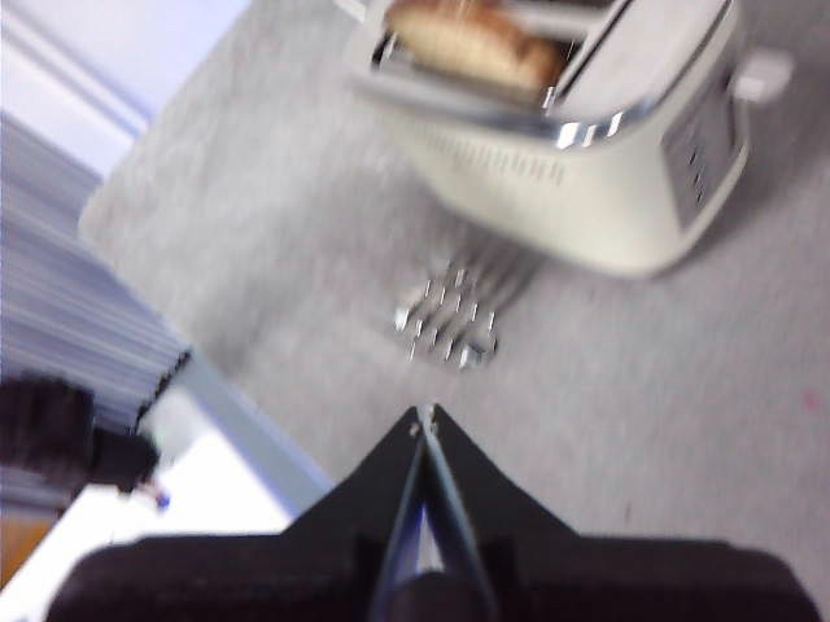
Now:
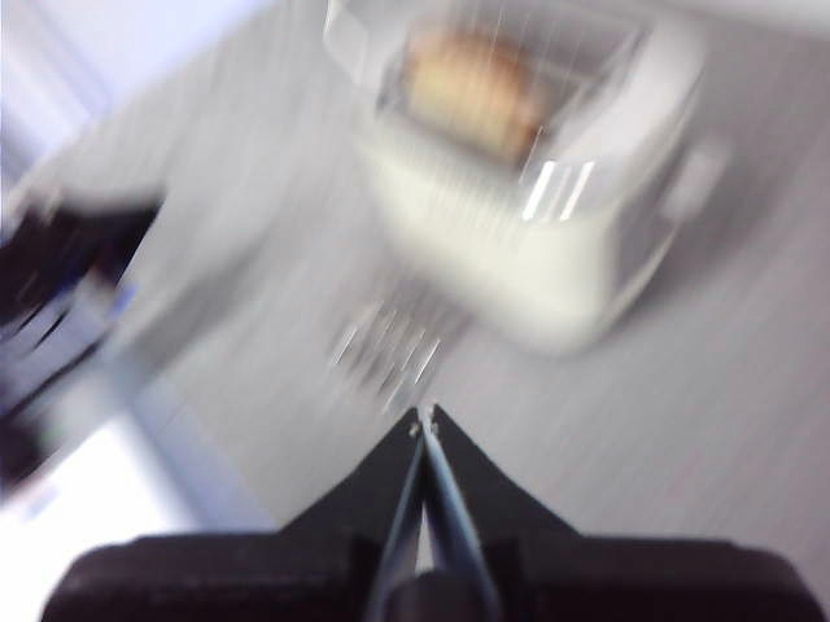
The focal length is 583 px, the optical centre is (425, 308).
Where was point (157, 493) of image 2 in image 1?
[256, 489]
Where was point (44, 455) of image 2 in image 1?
[151, 469]
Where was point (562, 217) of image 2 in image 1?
[604, 139]
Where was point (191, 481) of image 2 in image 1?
[284, 475]
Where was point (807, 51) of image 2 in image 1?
out of view
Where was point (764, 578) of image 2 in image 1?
on the gripper
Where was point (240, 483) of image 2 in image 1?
[328, 472]
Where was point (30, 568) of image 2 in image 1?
hidden
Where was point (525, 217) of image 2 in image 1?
[561, 147]
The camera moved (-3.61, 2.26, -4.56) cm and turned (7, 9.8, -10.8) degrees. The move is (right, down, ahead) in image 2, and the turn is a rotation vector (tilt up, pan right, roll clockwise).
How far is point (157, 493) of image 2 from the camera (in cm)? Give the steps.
In image 1: (256, 489)
Lens distortion: small
Corrected for the turn = (256, 489) rotated by (-7, -9.8, 10.8) degrees = (87, 537)
Shift in x = 87 - 157 = -70 px
Pixels from centre = 87 - 425 = -338 px
Depth = (focal length · move right - pixels from centre · move ahead) / shift = (583 · (-3.61) - (-338) · (-4.56)) / (-70) = (-2104.63 - 1541.28) / (-70) = -3645.91 / (-70) = 52.1 cm
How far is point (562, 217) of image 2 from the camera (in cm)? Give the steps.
In image 1: (604, 139)
Lens distortion: small
Corrected for the turn = (604, 139) rotated by (-7, -9.8, 10.8) degrees = (517, 244)
Shift in x = 517 - 562 = -45 px
Pixels from centre = 517 - 425 = 92 px
Depth = (focal length · move right - pixels from centre · move ahead) / shift = (583 · (-3.61) - 92 · (-4.56)) / (-45) = (-2104.63 - (-419.52)) / (-45) = -1685.11 / (-45) = 37.4 cm
